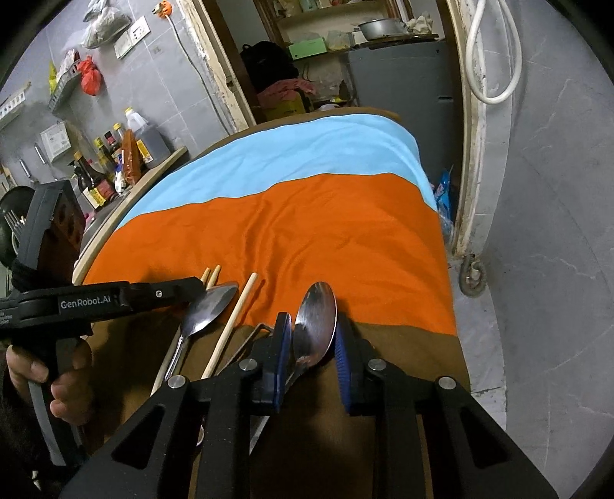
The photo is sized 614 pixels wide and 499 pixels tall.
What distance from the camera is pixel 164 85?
19.30 inches

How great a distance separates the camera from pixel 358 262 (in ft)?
0.483

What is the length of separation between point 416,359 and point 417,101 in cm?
104.2

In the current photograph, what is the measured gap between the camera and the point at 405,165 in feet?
0.733

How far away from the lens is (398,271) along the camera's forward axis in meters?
0.137

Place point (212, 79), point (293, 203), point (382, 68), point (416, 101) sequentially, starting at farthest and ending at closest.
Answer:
point (416, 101), point (382, 68), point (212, 79), point (293, 203)

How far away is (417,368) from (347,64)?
1056 millimetres

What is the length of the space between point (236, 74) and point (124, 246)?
2.018 ft

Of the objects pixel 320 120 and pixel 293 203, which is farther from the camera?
pixel 320 120

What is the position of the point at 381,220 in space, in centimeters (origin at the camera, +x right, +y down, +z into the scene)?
(5.4, -2.8, 16.7)

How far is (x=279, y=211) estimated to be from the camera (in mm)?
205

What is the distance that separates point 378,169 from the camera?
21.3 cm

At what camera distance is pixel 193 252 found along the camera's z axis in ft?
0.669

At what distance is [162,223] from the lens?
0.265 m

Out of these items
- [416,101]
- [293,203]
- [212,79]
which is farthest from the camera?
[416,101]

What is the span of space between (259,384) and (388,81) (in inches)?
40.84

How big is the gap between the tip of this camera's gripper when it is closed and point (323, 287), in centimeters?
2.3

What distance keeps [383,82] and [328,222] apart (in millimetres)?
906

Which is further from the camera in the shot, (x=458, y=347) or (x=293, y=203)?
(x=293, y=203)

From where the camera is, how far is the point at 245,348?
0.402 feet

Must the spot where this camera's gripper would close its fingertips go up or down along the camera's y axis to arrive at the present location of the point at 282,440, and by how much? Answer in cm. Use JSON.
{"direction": "down", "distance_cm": 4.9}

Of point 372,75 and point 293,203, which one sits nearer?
point 293,203

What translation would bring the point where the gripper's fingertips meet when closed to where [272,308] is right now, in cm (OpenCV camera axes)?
(-2.4, -0.5, 1.7)

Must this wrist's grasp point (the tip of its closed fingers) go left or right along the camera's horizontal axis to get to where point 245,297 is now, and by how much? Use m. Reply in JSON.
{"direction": "left", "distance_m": 0.042}

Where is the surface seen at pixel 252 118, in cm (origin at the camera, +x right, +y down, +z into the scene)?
(-18.0, -45.1, 64.6)

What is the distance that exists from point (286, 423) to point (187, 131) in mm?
839

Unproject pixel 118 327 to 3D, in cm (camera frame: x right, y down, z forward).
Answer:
(-18.8, 6.8, 16.9)
